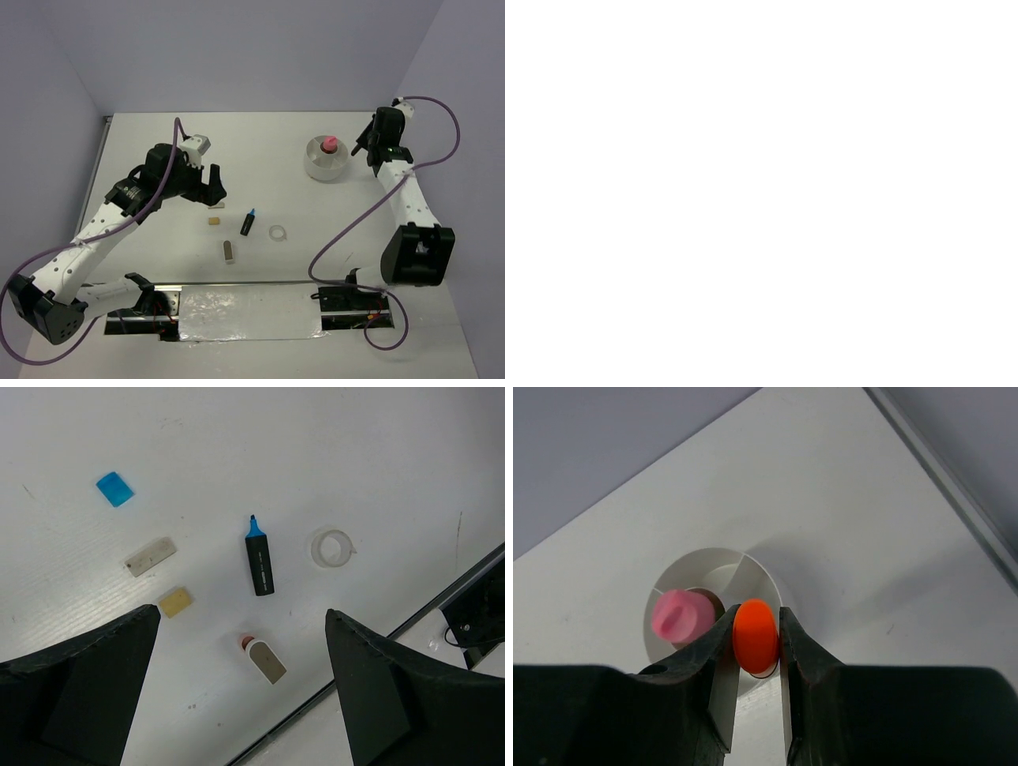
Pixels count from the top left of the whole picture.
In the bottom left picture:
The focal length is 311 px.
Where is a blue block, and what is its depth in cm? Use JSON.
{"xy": [115, 489], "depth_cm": 34.4}
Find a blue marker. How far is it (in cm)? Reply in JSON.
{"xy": [260, 557], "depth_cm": 37.8}
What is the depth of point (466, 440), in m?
0.498
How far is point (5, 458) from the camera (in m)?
0.319
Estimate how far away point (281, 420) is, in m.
0.407
